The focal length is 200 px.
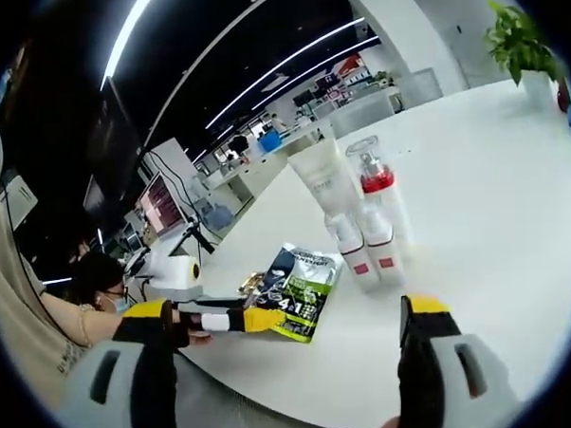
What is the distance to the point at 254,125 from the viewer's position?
17.120 ft

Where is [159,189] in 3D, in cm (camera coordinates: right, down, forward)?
(-49.1, -9.5, 66.6)

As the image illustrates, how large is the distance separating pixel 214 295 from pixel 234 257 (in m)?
0.146

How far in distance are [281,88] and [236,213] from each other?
368.6 cm

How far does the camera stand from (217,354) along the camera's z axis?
0.272m

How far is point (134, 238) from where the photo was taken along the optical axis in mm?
1269

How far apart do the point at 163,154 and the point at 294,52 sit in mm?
3817

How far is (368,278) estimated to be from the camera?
0.211 metres

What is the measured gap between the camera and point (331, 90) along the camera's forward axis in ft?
13.388

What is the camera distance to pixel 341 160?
205mm

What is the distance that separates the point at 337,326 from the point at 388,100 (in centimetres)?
118.5

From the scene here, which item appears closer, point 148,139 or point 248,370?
point 248,370

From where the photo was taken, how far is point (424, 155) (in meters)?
0.401

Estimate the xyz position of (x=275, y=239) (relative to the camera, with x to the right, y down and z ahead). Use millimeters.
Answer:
(-26, 66, 514)

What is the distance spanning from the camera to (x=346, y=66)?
3985mm

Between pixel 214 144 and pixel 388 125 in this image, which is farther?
pixel 214 144

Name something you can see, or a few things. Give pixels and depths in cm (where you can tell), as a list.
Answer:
- pouch (302, 284): 28.3 cm
- tube (321, 179): 22.1 cm
- pump bottle (377, 190): 19.1 cm
- potted plant (520, 38)

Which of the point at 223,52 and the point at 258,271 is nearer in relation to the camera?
the point at 258,271
